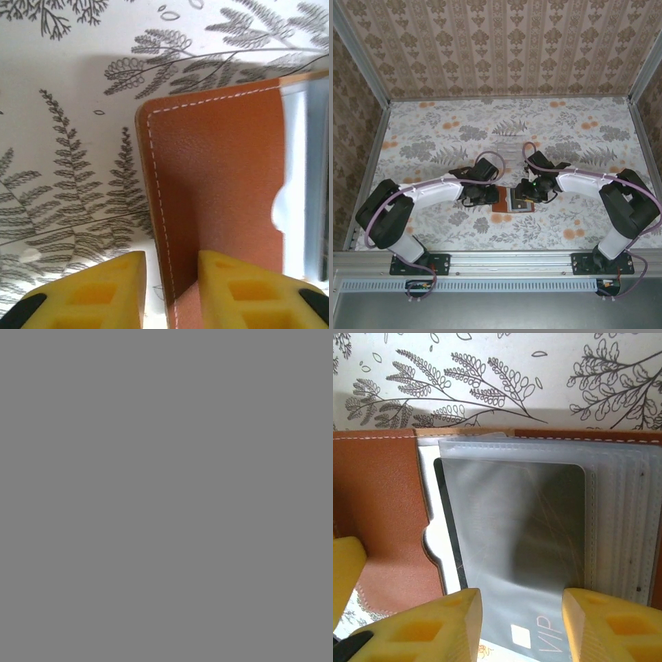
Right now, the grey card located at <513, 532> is 2.4 cm from the gripper tips.
